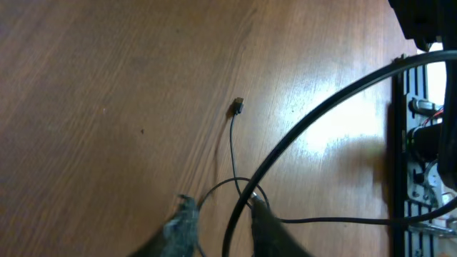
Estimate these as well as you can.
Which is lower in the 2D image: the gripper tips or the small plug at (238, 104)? The gripper tips
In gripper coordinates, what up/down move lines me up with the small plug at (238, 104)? Down 58 mm
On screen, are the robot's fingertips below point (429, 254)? No
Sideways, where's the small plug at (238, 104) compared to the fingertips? Right 16 mm
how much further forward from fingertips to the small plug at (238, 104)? 286 mm
